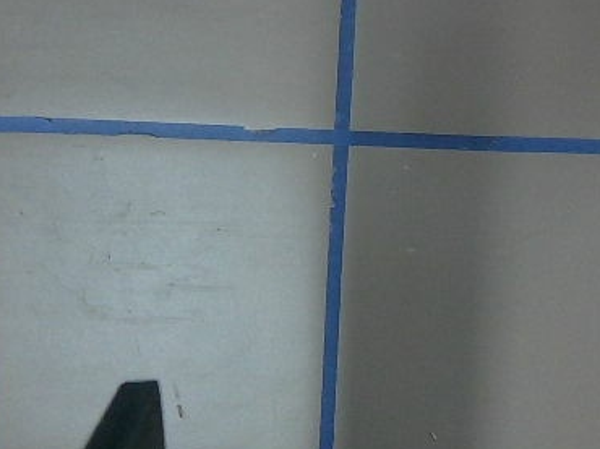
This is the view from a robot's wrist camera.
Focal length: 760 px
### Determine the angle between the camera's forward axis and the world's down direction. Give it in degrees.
11

